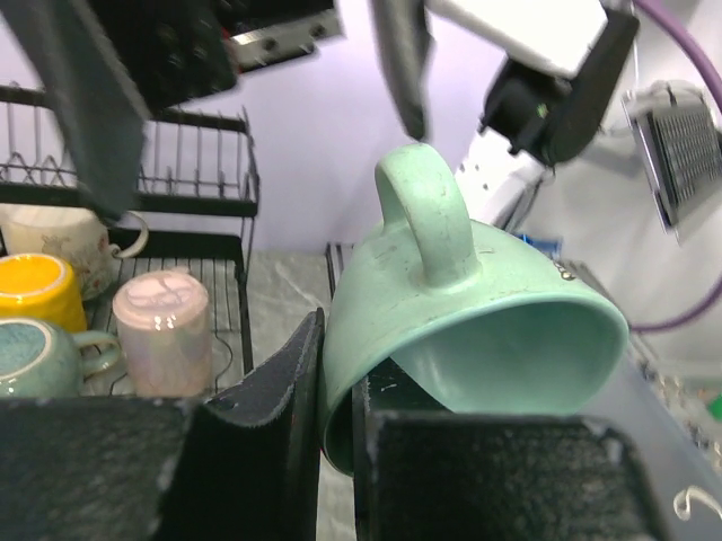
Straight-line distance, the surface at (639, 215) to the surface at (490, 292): 1.094 meters.
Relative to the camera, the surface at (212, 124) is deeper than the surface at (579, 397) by 0.403 meters.
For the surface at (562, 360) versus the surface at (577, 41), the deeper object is the surface at (577, 41).
